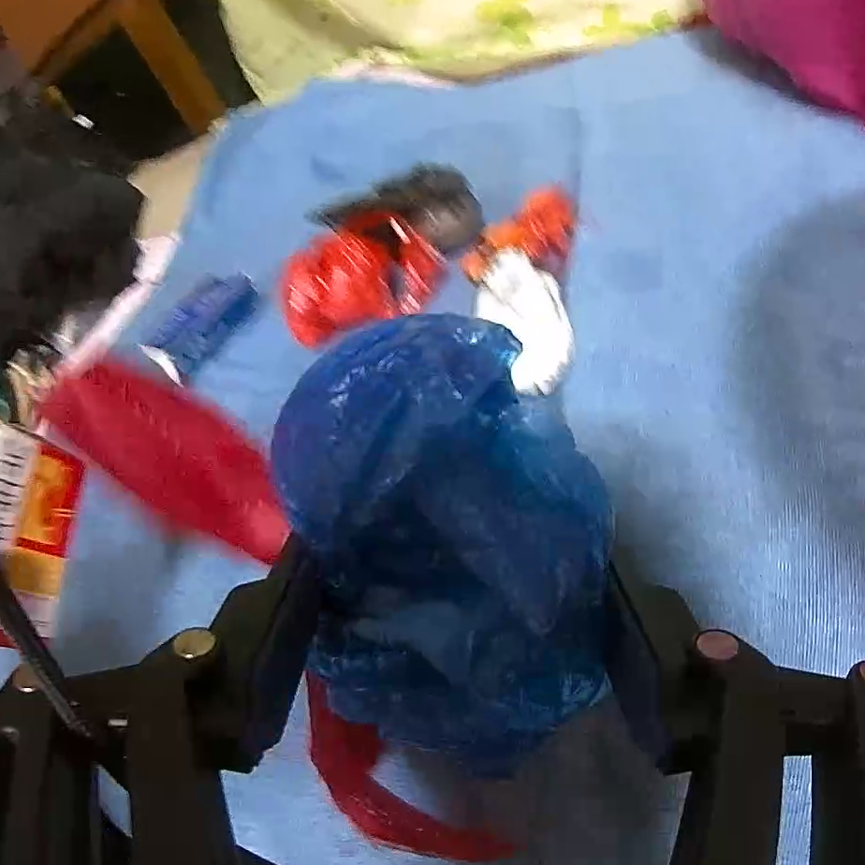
width of the blue plastic bag seen at <450, 512>: 55 mm
distance from the red plastic bag seen at <154, 436> to the blue plastic bag seen at <450, 512>: 90 mm
range to the blue cloth seen at <763, 275>: 244 mm
